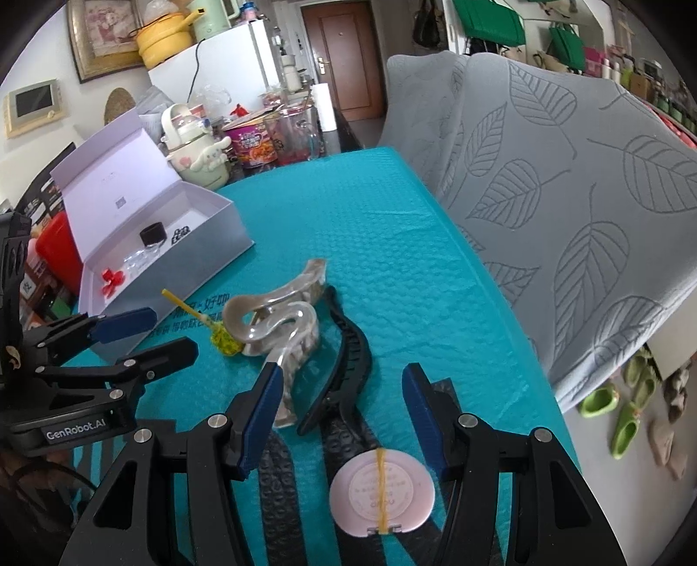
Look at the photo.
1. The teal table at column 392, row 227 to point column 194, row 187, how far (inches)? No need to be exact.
11 in or so.
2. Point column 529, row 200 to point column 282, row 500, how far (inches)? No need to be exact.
15 in or so.
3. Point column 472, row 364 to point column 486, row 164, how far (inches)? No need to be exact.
12 in or so.
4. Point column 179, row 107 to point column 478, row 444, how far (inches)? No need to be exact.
23 in or so.
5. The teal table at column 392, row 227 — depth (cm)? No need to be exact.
Somewhere near 25 cm.
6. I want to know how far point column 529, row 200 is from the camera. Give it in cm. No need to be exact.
It's 26 cm away.
